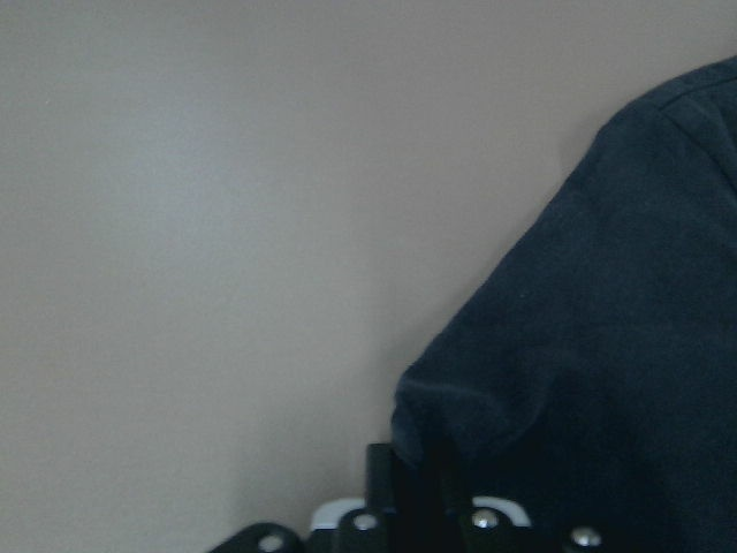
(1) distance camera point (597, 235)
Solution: I'd estimate 21.0cm.
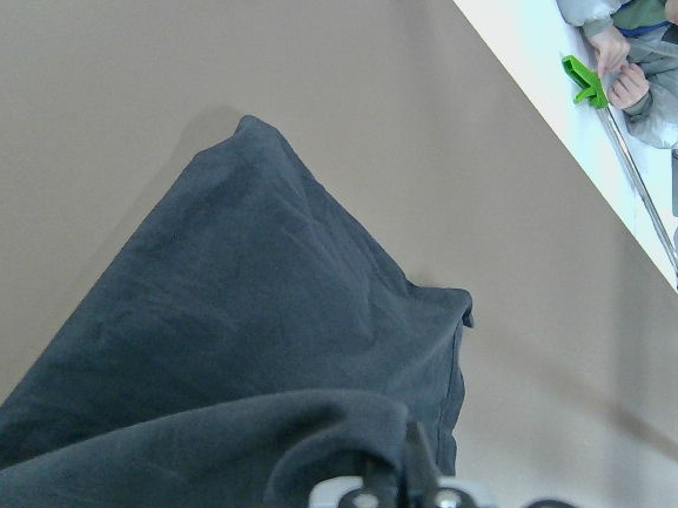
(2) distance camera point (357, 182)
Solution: I'd estimate 50.0cm.
